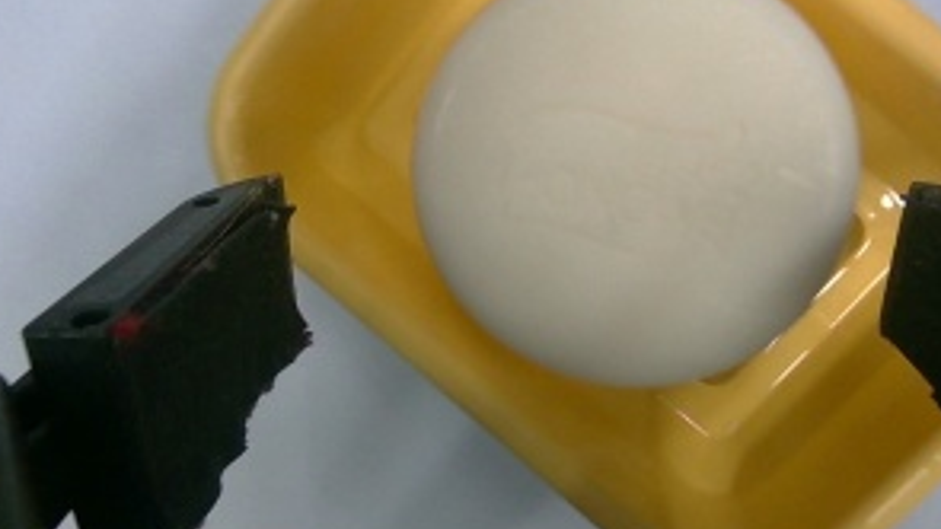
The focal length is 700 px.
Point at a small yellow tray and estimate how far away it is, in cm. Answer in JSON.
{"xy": [330, 14], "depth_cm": 11.8}
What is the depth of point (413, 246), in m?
0.14
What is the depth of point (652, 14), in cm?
9.6
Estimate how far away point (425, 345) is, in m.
0.12
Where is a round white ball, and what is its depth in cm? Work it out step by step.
Pixel: (633, 160)
Endpoints: (441, 69), (835, 265)
Apparent size = sqrt((835 - 441)^2 + (265 - 69)^2) = 440 px
True size: about 6.3 cm
Distance from the camera = focal length * true size / apparent size = 700 * 6.3 / 440 = 10.0 cm
